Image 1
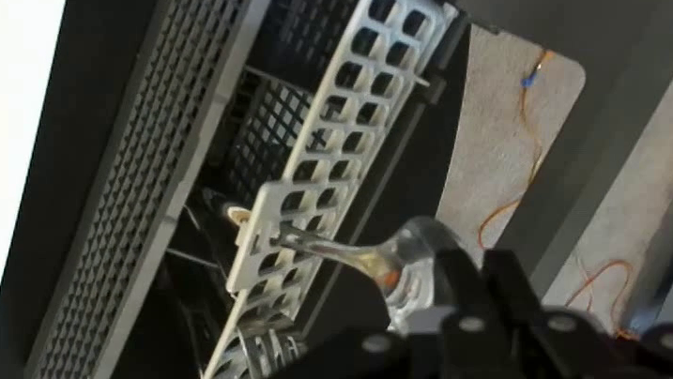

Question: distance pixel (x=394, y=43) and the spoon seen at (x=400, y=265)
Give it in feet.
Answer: Roughly 0.4 feet.

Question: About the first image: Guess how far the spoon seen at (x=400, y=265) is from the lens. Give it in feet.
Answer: Roughly 0.6 feet.

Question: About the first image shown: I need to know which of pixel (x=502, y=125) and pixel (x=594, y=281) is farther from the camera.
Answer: Pixel (x=594, y=281).

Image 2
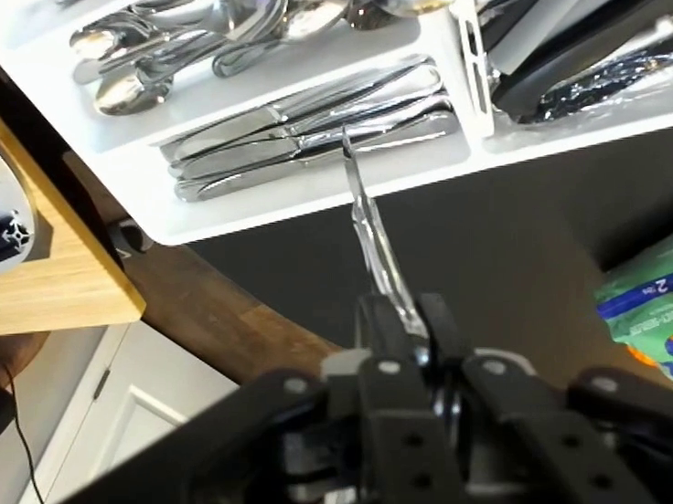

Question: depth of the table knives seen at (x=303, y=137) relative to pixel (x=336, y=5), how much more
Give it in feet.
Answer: Roughly 0.3 feet.

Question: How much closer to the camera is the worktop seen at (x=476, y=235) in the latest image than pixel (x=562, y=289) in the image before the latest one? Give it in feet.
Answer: 5.0 feet.

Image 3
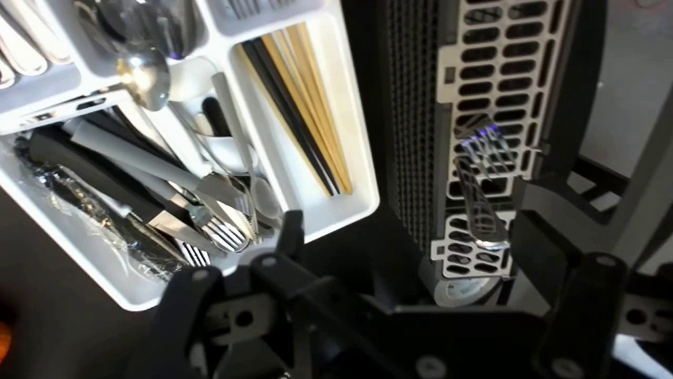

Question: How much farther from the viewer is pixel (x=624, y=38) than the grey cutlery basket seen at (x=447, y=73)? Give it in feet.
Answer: Roughly 2.8 feet.

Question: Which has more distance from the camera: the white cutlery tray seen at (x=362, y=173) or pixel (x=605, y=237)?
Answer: The white cutlery tray seen at (x=362, y=173).

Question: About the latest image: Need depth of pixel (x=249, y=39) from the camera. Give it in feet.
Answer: Roughly 1.0 feet.

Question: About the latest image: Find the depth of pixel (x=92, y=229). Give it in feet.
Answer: Roughly 1.1 feet.

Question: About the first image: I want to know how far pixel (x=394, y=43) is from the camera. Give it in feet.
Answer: Roughly 0.9 feet.

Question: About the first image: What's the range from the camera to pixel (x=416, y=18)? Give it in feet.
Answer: Roughly 0.9 feet.

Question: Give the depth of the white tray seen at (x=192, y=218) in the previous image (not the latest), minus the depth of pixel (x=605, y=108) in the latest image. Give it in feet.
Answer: -1.5 feet.

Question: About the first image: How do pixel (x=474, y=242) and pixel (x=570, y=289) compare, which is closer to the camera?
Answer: Pixel (x=474, y=242).

